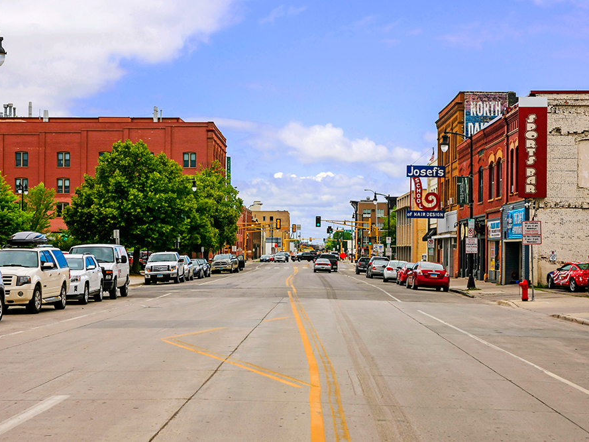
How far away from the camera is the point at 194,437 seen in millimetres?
6553

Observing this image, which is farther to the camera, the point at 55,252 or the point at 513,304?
the point at 513,304

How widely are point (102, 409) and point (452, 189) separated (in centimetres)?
5157

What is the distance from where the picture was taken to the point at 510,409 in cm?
821

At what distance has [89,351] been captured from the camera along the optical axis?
12.4 meters

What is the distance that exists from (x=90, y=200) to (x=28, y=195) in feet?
63.0

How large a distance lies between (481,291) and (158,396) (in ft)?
95.8

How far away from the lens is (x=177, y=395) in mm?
8466

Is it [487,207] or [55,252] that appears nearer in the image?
[55,252]

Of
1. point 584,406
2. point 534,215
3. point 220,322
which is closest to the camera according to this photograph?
point 584,406

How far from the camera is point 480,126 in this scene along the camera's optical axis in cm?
5592

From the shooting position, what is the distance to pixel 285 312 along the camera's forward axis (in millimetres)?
20858

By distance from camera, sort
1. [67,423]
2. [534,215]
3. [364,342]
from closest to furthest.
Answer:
1. [67,423]
2. [364,342]
3. [534,215]

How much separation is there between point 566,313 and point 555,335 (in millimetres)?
6282

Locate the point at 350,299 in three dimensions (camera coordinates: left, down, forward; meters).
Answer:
(-2.16, 3.03, 27.60)

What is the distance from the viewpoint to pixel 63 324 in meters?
17.5

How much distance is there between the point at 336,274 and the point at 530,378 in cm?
5514

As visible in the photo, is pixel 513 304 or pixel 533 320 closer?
pixel 533 320

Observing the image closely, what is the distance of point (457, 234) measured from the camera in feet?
175

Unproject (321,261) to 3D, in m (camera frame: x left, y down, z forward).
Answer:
(-2.56, 3.82, 67.81)

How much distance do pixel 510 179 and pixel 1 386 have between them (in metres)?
35.1

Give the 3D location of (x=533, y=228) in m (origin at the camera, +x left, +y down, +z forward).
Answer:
(-9.33, 0.31, 28.18)

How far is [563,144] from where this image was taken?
122 ft
